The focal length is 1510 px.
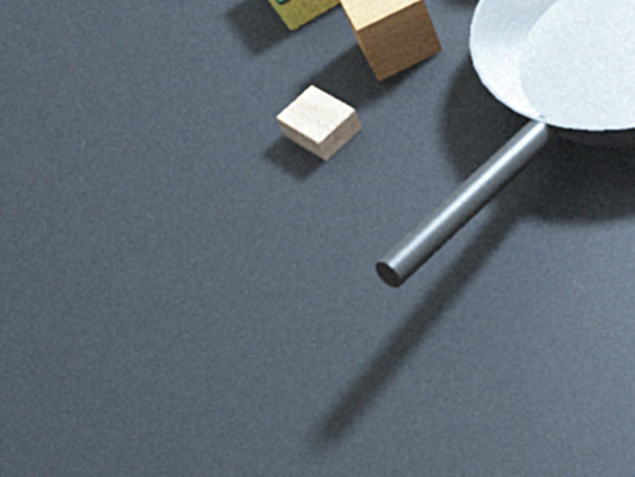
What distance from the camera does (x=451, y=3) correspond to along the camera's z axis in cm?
122.4

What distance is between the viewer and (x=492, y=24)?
1142 mm

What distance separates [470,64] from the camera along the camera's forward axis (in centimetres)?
117.0

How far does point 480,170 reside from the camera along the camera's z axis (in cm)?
101.6

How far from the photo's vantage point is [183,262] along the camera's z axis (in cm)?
113.7
